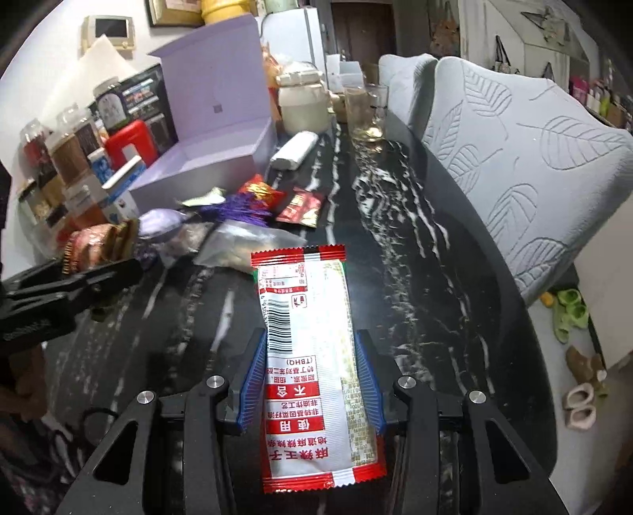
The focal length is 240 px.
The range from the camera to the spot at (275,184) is 33 cm.
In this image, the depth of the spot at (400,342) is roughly 16 cm.
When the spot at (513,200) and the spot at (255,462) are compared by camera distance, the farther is the spot at (513,200).
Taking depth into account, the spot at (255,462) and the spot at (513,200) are 38 cm apart.
